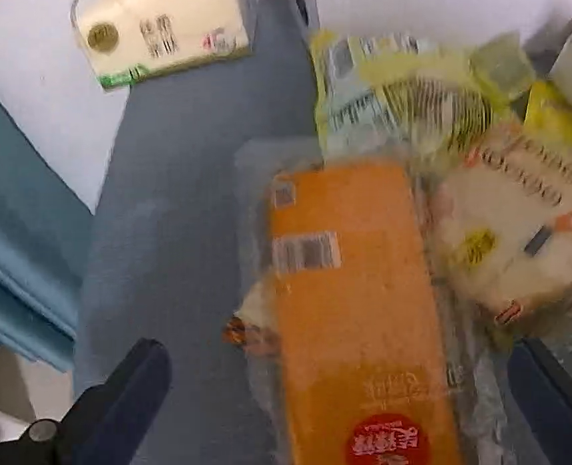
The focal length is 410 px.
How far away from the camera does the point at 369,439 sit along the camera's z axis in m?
0.11

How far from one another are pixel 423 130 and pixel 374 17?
0.09 meters

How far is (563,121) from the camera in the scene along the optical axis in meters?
0.18

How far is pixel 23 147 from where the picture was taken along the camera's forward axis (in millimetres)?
487

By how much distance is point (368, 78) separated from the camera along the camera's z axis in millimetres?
174

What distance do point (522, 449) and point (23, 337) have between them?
2.259 ft

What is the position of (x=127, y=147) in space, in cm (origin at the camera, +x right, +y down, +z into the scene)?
(-10.8, -5.6, 25.9)

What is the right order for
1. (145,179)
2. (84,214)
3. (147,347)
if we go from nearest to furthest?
(147,347)
(145,179)
(84,214)

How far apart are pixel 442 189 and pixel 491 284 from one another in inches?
1.85

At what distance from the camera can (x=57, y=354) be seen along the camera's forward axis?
24.35 inches

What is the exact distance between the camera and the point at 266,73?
27.5 centimetres

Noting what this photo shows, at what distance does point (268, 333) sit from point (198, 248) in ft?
0.21

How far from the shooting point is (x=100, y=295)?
19.0cm

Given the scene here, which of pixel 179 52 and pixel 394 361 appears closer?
pixel 394 361

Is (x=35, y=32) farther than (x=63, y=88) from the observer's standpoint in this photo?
No

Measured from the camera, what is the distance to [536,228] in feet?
0.42

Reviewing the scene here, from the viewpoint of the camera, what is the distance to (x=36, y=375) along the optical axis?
0.74 metres

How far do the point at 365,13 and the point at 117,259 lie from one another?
19.3 cm

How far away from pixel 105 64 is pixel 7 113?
29.7 cm

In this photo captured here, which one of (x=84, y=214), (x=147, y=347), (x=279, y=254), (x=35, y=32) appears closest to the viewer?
(x=147, y=347)

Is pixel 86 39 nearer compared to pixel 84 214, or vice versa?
pixel 86 39

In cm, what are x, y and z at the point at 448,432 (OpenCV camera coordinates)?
(4.8, 6.2, 10.8)

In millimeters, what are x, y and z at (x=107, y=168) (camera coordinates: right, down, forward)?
(-118, -41, 251)
